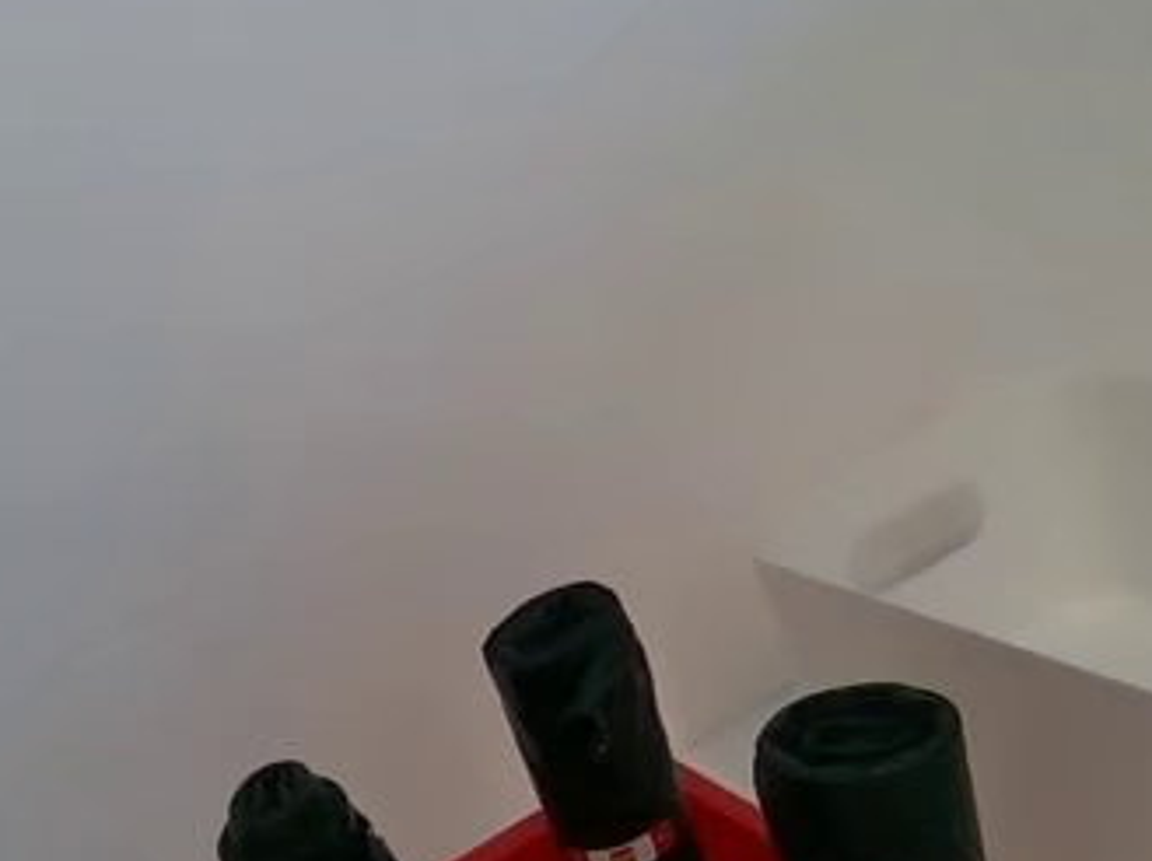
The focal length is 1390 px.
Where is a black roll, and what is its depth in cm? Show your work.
Position in the image: (565, 659)
Edges: (563, 846), (681, 801)
Apparent span = √((681 - 563)² + (846 - 801)²) = 126 px
Actual span ≈ 3.8 cm
Depth = focal length × actual span / apparent span = 1390 × 3.8 / 126 = 41.9 cm
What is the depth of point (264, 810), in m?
0.359
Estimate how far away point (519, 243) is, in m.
0.550
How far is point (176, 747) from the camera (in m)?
0.515
